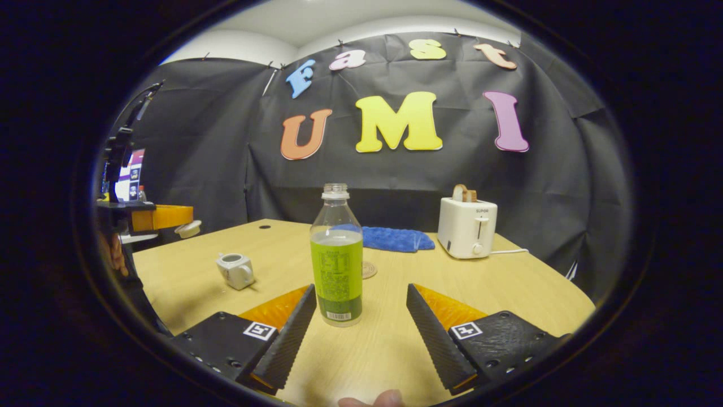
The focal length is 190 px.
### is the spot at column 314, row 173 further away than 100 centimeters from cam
No

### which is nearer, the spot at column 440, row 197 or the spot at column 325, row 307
The spot at column 325, row 307

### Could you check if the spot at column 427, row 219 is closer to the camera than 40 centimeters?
No

